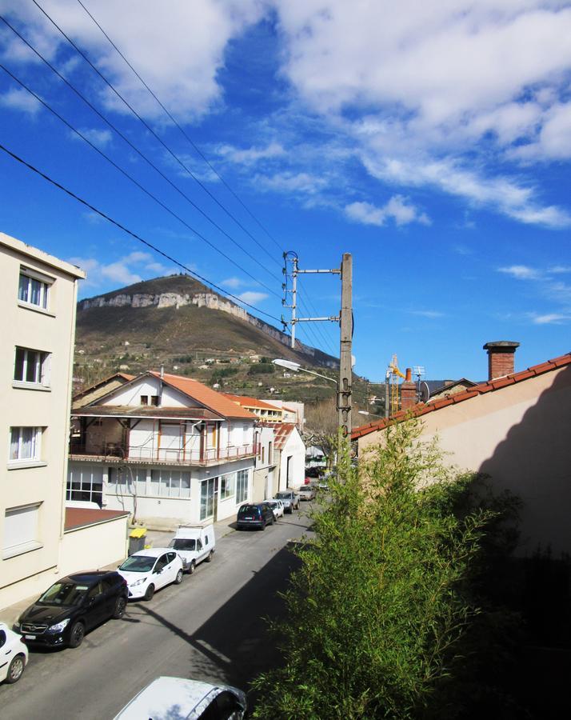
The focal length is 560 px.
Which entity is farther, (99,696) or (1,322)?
(1,322)

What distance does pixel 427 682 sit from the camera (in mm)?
5941

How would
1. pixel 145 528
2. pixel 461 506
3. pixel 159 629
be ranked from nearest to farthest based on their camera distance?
1. pixel 461 506
2. pixel 159 629
3. pixel 145 528

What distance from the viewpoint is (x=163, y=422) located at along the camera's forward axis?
1194 inches

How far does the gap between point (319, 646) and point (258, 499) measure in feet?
113

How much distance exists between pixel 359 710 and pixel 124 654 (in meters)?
10.00

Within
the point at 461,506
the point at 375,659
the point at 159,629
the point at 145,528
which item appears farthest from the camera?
the point at 145,528

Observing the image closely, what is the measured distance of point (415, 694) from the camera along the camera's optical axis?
18.7ft

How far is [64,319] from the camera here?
18906 millimetres

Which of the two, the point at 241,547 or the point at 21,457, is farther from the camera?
the point at 241,547

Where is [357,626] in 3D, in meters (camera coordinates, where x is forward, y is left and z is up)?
(5.76, -0.74, -2.74)

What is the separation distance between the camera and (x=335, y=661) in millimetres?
5824

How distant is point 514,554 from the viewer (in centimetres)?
1050

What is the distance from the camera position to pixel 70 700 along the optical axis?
11.2m

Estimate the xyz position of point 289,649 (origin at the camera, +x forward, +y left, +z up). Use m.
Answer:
(6.57, -0.05, -3.39)

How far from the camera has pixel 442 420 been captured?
38.1ft

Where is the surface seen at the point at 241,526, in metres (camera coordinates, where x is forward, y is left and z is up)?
(31.20, 2.47, -9.29)

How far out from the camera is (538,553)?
33.7ft

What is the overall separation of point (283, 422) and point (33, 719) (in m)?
42.5

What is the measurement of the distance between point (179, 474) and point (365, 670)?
2483 centimetres

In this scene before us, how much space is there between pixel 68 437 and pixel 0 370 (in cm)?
390

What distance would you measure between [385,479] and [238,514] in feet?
84.2

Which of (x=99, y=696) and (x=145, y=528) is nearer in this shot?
(x=99, y=696)
